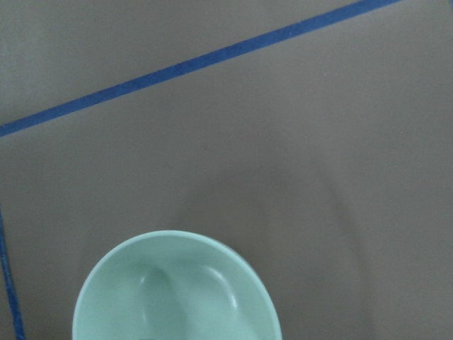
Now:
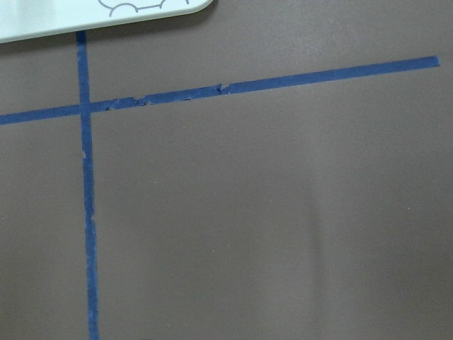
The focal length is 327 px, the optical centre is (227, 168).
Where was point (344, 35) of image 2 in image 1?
out of view
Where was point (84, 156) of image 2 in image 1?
out of view
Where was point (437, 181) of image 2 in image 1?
out of view
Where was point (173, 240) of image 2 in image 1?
out of view
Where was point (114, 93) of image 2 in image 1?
out of view
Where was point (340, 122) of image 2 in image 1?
out of view
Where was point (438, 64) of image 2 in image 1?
out of view
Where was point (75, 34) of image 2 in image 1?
out of view
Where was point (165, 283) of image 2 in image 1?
out of view
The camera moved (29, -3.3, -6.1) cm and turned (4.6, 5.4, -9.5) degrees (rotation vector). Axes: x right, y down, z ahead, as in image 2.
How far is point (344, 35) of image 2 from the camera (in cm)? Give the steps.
Match in image 1: out of view, so can't triangulate
Estimated depth ≈ 29.9 cm
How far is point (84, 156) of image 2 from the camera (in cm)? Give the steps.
Match in image 1: out of view, so can't triangulate
Estimated depth ≈ 30.7 cm
